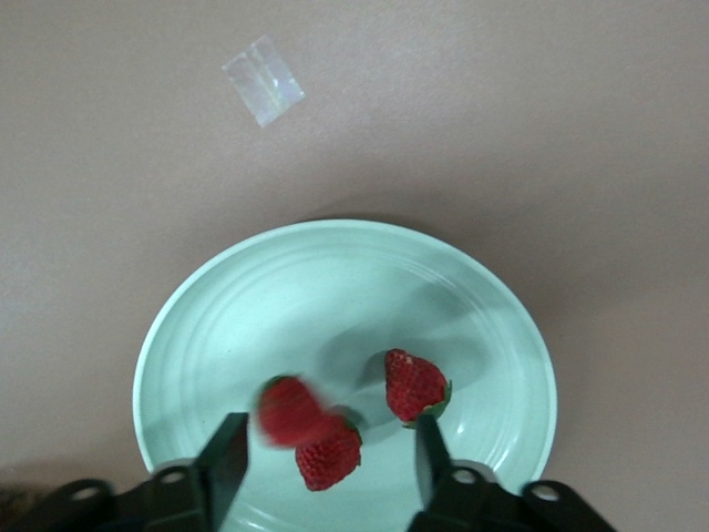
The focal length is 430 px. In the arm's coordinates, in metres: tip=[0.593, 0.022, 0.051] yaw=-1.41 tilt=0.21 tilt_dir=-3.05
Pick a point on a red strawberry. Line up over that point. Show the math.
Red strawberry: pixel (417, 387)
Spot straight below the gripper: (338, 364)
Offset right in the picture ≈ 0.036 m
Offset up in the picture ≈ -0.001 m
Picture right, in the arm's axes = (cos(yaw), sin(yaw)) = (cos(-1.41), sin(-1.41)) = (0.160, -0.987)
Picture up, in the arm's axes = (-sin(yaw), cos(yaw)) = (0.987, 0.160)
Move = offset right × picture right + offset up × picture up = 0.036 × (0.160, -0.987) + (-0.001) × (0.987, 0.160) = (0.005, -0.036) m
New position = tip + move = (0.593, 0.022) + (0.005, -0.036) = (0.598, -0.014) m
Length of the move = √(0.005² + (-0.036)²) = 0.036 m
Lined up already (within 0.02 m)? 0.036 ≥ 0.02, so no
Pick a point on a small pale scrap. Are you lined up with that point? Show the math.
Small pale scrap: pixel (264, 82)
Spot straight below the gripper: (338, 364)
Offset right in the picture ≈ -0.029 m
Offset up in the picture ≈ 0.131 m
Picture right, in the arm's axes = (cos(yaw), sin(yaw)) = (cos(-1.41), sin(-1.41)) = (0.160, -0.987)
Picture up, in the arm's axes = (-sin(yaw), cos(yaw)) = (0.987, 0.160)
Move = offset right × picture right + offset up × picture up = -0.029 × (0.160, -0.987) + 0.131 × (0.987, 0.160) = (0.125, 0.050) m
New position = tip + move = (0.593, 0.022) + (0.125, 0.050) = (0.718, 0.072) m
Length of the move = √(0.125² + 0.050²) = 0.135 m
Lined up (within 0.02 m)? 0.135 ≥ 0.02, so no
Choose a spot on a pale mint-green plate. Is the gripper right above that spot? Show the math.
Pale mint-green plate: pixel (308, 299)
Spot straight below the gripper: (338, 364)
Offset right in the picture ≈ -0.014 m
Offset up in the picture ≈ 0.034 m
Picture right, in the arm's axes = (cos(yaw), sin(yaw)) = (cos(-1.41), sin(-1.41)) = (0.160, -0.987)
Picture up, in the arm's axes = (-sin(yaw), cos(yaw)) = (0.987, 0.160)
Move = offset right × picture right + offset up × picture up = -0.014 × (0.160, -0.987) + 0.034 × (0.987, 0.160) = (0.031, 0.019) m
New position = tip + move = (0.593, 0.022) + (0.031, 0.019) = (0.624, 0.041) m
Length of the move = √(0.031² + 0.019²) = 0.036 m
Lined up (within 0.02 m)? 0.036 ≥ 0.02, so no
